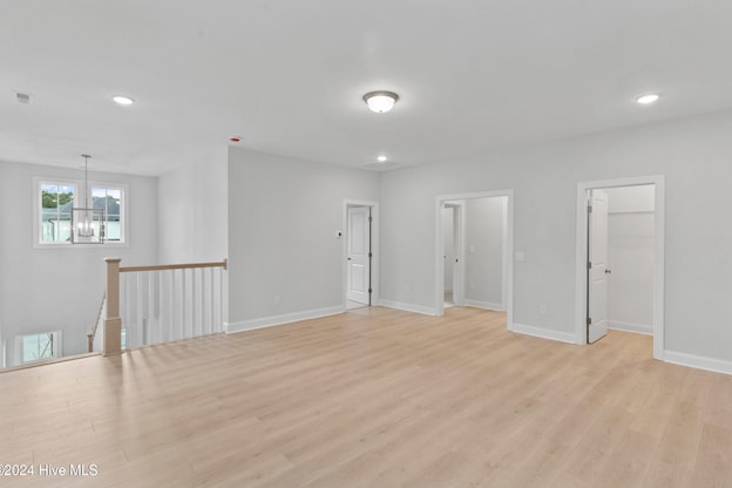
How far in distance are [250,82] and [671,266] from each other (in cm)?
475

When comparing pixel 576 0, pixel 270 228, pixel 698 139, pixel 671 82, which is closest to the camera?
pixel 576 0

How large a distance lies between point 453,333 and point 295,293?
2.58m

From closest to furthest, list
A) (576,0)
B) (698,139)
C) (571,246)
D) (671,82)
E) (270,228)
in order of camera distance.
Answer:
(576,0), (671,82), (698,139), (571,246), (270,228)

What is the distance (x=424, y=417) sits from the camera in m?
2.82

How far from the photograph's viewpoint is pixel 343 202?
6.72 m

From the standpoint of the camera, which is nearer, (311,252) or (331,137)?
(331,137)

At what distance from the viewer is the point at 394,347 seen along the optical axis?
460cm

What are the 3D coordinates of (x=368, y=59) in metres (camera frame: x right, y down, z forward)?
(0.02, -1.36, 2.70)

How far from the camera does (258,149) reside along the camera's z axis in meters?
5.48

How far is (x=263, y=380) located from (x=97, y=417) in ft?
4.20

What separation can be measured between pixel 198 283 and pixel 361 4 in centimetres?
547

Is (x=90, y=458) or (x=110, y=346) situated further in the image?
(x=110, y=346)

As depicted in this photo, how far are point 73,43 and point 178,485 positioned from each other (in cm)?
286

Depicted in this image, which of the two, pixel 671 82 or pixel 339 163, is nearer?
pixel 671 82

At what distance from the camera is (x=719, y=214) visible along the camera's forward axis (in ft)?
12.4

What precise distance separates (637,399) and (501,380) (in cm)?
109

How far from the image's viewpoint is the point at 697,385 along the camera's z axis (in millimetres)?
3430

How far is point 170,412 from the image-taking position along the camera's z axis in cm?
288

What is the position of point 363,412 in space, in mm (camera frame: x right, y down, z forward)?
(-23, 1325, 2897)

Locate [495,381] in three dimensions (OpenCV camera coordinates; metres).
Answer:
(1.24, 1.32, 3.53)

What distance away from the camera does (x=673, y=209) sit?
4034mm

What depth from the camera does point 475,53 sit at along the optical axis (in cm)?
261
